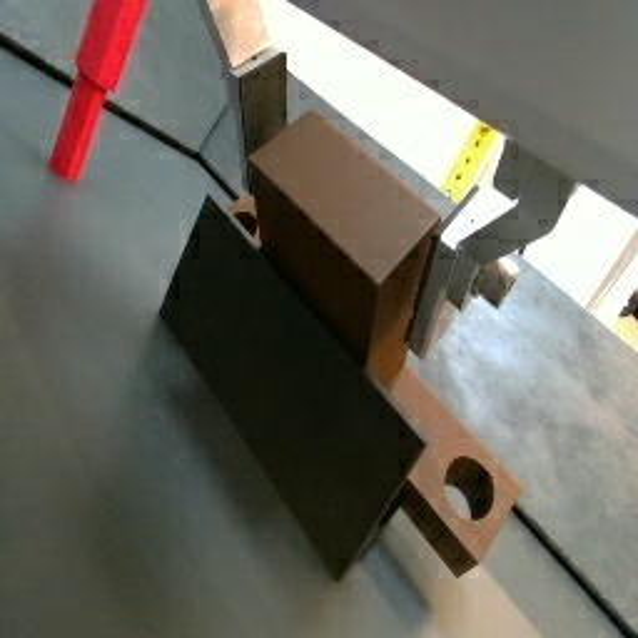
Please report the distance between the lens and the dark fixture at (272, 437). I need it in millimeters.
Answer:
149 mm from the camera.
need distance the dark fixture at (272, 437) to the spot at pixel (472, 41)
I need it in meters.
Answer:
Just about 0.117 m.
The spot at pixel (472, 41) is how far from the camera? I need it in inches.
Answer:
It's about 2.5 in away.
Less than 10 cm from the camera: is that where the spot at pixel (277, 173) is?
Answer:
No
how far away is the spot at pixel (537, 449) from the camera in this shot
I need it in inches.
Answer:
Estimated at 13.0 in.
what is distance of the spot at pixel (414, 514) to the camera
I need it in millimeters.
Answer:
161 mm from the camera.
